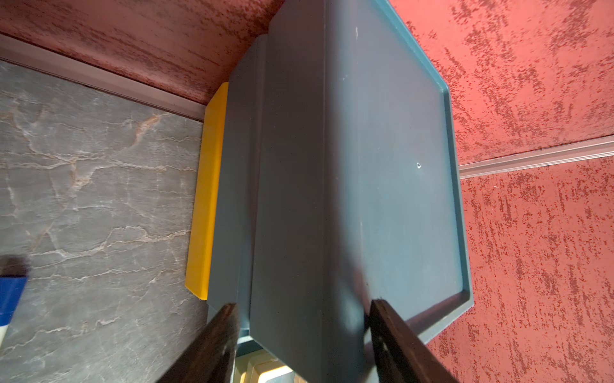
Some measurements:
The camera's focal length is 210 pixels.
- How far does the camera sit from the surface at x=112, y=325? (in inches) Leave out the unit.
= 7.9
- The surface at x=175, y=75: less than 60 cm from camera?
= Yes
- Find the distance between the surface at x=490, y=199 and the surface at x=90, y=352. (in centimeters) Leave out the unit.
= 80.9
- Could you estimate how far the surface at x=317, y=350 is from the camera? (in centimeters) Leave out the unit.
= 8.4
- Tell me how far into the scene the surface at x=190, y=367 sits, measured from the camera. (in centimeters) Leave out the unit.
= 6.1
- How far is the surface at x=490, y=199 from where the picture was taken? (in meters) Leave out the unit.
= 0.585
